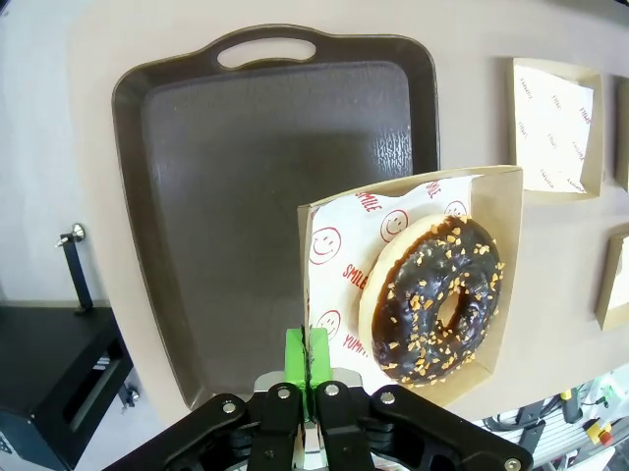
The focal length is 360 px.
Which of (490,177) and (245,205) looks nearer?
(490,177)

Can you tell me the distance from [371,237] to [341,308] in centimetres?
3.7

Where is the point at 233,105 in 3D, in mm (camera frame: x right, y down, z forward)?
(-72, -120, 298)

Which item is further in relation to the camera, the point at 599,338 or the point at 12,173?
the point at 12,173

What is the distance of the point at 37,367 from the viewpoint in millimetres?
824

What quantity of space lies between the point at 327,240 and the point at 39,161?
4.654ft

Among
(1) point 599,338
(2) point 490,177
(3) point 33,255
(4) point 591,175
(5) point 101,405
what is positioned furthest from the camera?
(3) point 33,255

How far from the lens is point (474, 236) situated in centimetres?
16.3

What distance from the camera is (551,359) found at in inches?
16.41

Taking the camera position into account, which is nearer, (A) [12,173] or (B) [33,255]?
(A) [12,173]

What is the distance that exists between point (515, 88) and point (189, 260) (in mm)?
368

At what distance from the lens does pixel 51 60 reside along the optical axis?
0.93 metres

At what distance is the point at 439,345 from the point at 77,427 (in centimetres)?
114.1

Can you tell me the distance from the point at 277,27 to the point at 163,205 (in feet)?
0.64

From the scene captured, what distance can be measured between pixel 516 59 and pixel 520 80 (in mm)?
27

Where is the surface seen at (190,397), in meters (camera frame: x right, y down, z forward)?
(-0.148, 0.189, 0.379)

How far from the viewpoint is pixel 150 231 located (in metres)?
0.32

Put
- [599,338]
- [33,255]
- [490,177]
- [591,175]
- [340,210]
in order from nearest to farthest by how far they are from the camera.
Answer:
[340,210] → [490,177] → [591,175] → [599,338] → [33,255]

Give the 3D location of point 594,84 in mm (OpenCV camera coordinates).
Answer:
(319, -176, 285)

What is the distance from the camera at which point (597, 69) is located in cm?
29.0

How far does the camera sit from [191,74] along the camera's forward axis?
0.922 ft

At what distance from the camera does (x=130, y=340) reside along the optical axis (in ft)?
1.23

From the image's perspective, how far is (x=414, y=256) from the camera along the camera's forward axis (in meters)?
0.15
